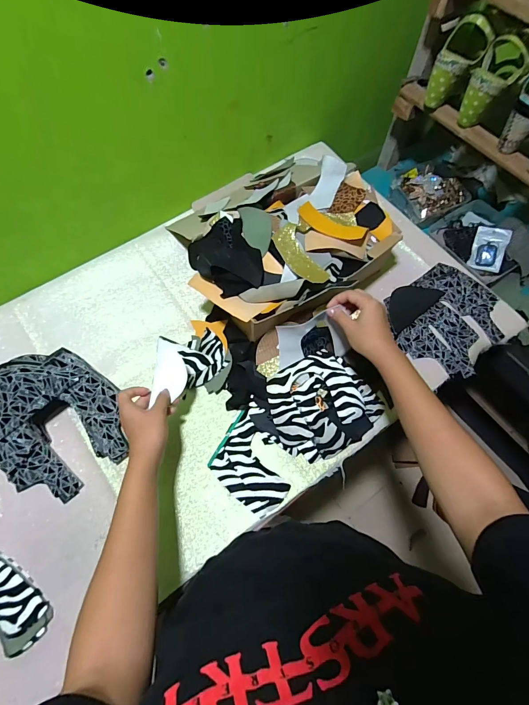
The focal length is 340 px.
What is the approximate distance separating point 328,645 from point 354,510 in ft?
3.73

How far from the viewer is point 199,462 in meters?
0.56

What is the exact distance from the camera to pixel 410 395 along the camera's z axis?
1.351 ft

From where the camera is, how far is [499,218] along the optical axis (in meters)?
0.83

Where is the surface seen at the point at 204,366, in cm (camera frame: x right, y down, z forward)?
(-10.6, 2.6, 60.3)

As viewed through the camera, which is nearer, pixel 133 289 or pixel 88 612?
pixel 88 612

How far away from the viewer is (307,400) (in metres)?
0.57

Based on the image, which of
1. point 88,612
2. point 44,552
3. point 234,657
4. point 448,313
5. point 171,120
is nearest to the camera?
point 234,657

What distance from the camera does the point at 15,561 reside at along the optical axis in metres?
0.49

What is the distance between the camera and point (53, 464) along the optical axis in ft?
1.75

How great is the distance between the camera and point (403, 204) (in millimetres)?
869

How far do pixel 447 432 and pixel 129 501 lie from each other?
0.36 metres

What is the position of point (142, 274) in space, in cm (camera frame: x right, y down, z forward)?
(-24.6, -15.6, 68.8)

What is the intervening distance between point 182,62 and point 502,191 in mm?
893

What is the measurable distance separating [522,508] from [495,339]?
1.329 feet

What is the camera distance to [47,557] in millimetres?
501

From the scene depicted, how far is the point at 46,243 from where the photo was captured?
0.62m

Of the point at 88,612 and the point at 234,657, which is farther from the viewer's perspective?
the point at 88,612

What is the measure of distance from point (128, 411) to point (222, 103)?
0.55 meters

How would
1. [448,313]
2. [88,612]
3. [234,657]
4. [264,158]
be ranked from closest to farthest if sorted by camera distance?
[234,657]
[88,612]
[448,313]
[264,158]

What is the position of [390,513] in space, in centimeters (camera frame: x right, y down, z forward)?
(44.1, 56.4, 119.6)

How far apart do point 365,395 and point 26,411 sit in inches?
21.14

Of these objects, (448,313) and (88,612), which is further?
(448,313)
